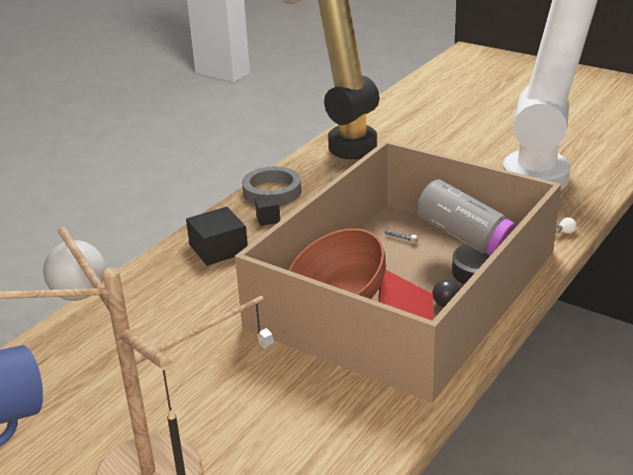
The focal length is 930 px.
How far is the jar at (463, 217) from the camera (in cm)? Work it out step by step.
Real size ≈ 6.0 cm
Edges: (453, 235), (474, 199)
Size in pixels = √((474 - 453)² + (235 - 199)²) = 42 px
Distance from the camera = focal length × real size / size in pixels = 930 × 6.0 / 42 = 132.9 cm
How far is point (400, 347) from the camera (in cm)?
114.3
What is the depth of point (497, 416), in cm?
205.1
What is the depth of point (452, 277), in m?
1.381
